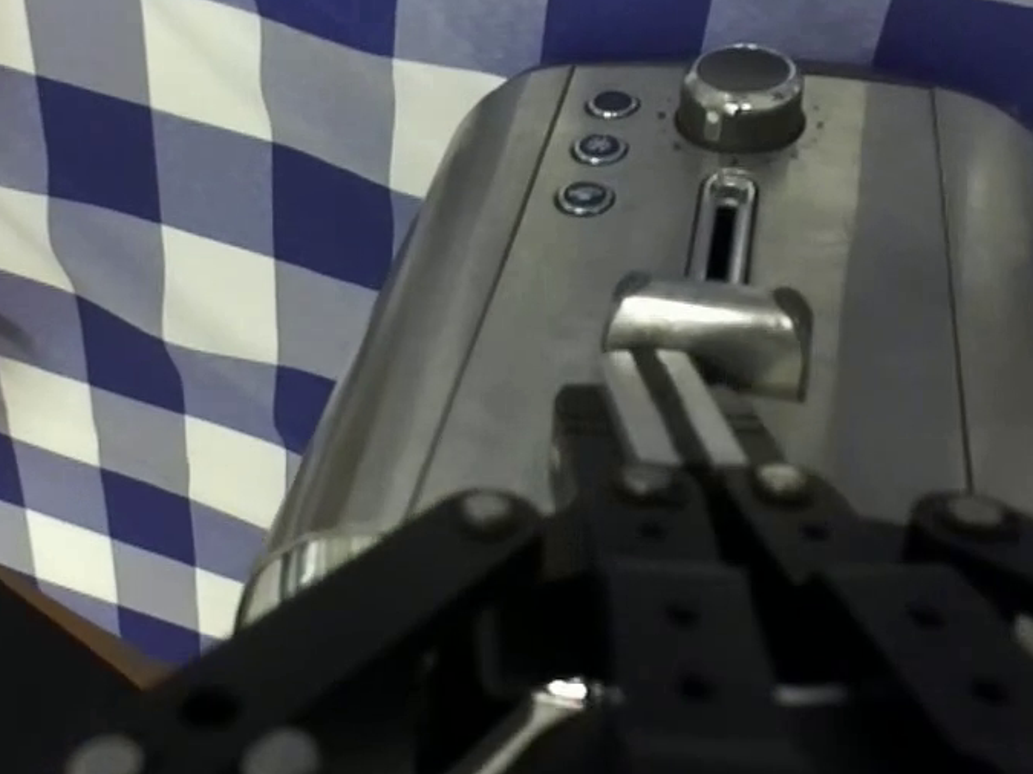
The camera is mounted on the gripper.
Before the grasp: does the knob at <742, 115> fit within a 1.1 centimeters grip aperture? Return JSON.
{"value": false}

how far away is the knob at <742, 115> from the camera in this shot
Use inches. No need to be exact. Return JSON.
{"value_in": 9}

